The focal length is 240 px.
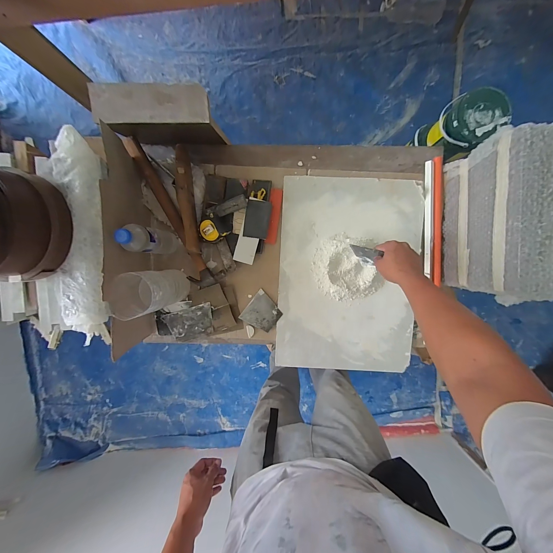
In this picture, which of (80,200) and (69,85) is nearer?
(80,200)

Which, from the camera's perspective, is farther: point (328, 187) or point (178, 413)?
point (178, 413)

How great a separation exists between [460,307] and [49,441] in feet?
6.537

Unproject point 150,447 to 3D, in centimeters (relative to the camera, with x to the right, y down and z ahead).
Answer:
(-72.0, 97.5, 135.6)

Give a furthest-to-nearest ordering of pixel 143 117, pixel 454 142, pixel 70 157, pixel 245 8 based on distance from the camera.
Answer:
1. pixel 245 8
2. pixel 454 142
3. pixel 143 117
4. pixel 70 157

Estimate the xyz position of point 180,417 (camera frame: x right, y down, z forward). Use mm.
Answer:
(-531, 782, 1322)

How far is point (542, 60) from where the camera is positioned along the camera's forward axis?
119.2 cm

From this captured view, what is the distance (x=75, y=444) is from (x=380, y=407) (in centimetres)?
172.1

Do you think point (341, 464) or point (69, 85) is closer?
point (341, 464)

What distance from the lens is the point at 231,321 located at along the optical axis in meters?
0.722

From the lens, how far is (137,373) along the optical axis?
1317mm

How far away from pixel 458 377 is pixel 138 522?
5.932 feet

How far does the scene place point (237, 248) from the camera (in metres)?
0.667

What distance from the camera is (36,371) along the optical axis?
1331mm

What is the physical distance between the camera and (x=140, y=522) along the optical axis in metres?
1.277

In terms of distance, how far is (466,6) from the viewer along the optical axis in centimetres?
116.1

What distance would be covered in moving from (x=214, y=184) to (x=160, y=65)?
990 mm

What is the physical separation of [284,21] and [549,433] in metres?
1.686

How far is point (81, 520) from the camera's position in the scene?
3.739ft

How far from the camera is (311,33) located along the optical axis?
1161 mm

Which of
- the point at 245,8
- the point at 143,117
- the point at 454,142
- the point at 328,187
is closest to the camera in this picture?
the point at 143,117

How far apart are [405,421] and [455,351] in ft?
4.136

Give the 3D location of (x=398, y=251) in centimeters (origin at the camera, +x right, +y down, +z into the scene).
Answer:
(26.8, -5.4, 52.3)
